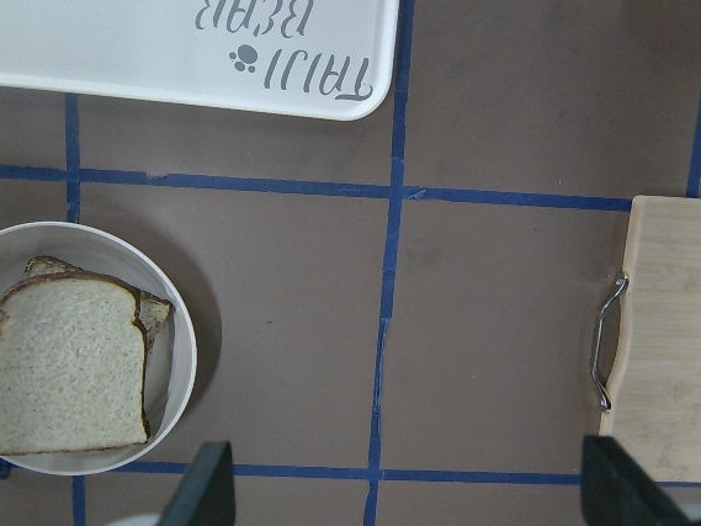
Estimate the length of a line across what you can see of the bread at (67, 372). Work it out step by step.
True size ≈ 13.5 cm
Edge pixels: (65, 272), (69, 450)
Apparent size = √((69 - 65)² + (450 - 272)²) = 178 px
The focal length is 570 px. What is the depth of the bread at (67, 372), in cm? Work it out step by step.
Depth = focal length · true size / apparent size = 570 · 13.5 / 178 = 43.2 cm
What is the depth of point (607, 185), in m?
0.449
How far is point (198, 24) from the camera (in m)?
0.414
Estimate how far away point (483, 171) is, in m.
0.443
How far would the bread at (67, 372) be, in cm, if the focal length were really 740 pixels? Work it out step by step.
Depth = focal length · true size / apparent size = 740 · 13.5 / 178 = 56.1 cm
